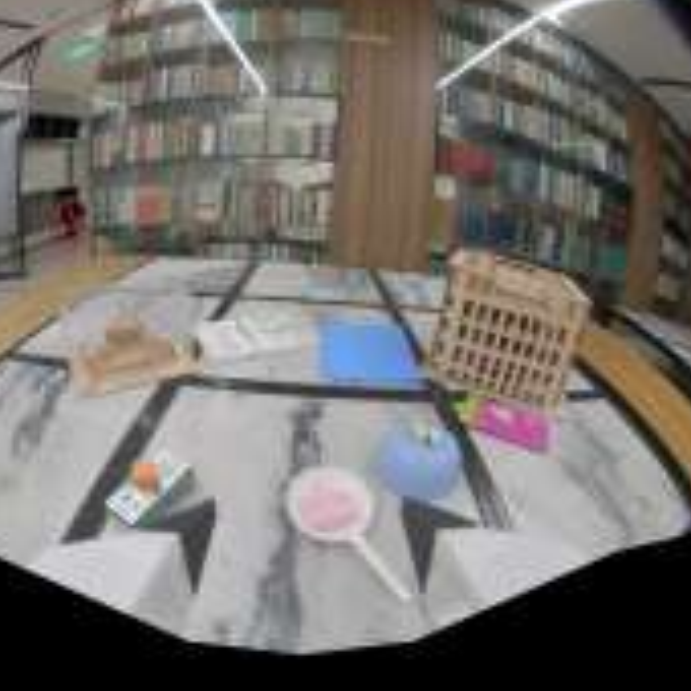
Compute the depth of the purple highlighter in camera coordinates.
I can't see the purple highlighter here.
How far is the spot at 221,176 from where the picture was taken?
2.23 meters.
